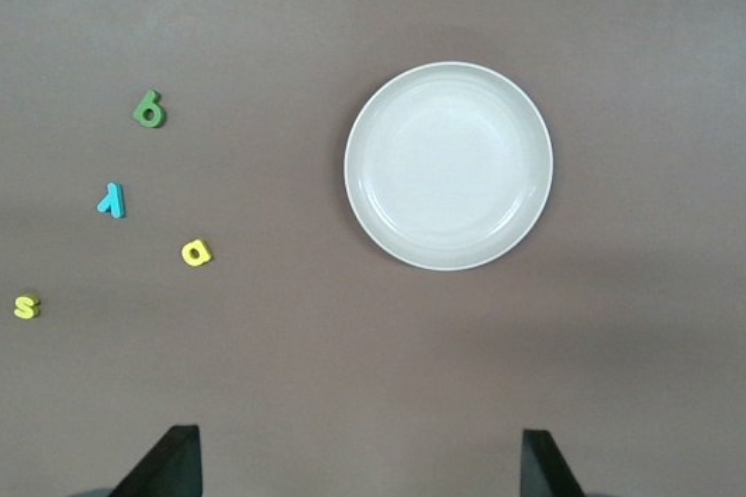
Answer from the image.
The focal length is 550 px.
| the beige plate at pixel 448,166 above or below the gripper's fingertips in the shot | above |
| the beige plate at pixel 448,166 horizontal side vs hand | right |
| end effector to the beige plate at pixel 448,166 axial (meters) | 0.387 |
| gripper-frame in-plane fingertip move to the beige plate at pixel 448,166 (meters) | 0.060 to the right / 0.091 up |
